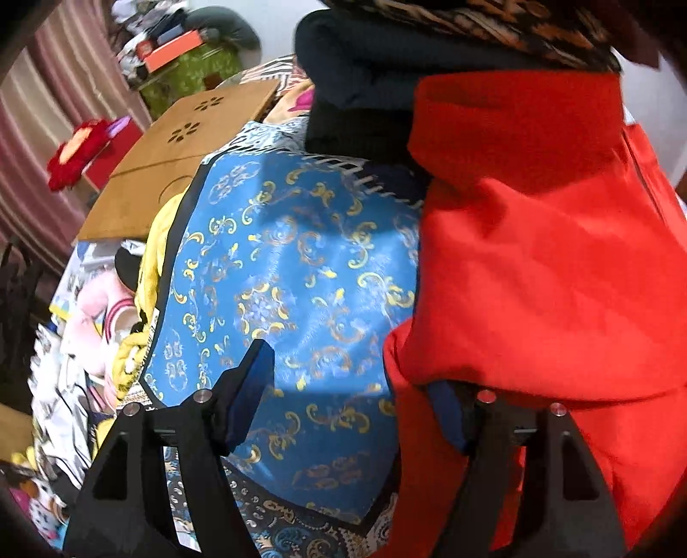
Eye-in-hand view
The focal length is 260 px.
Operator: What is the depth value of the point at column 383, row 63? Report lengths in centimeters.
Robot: 10.4 centimeters
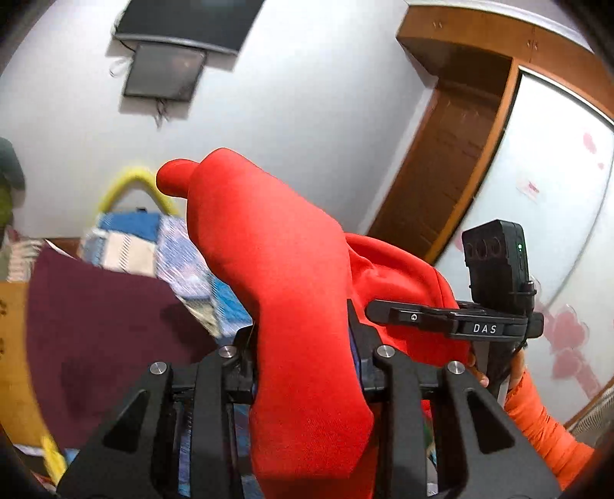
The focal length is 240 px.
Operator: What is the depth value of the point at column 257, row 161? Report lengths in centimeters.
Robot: 137.0 centimeters
